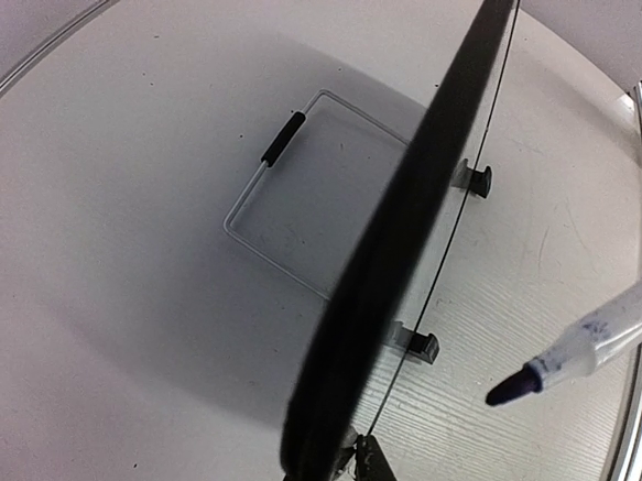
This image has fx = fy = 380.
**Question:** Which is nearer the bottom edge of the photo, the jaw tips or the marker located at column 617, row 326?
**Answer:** the jaw tips

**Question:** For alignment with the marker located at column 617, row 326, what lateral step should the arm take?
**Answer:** right: 1.6 in

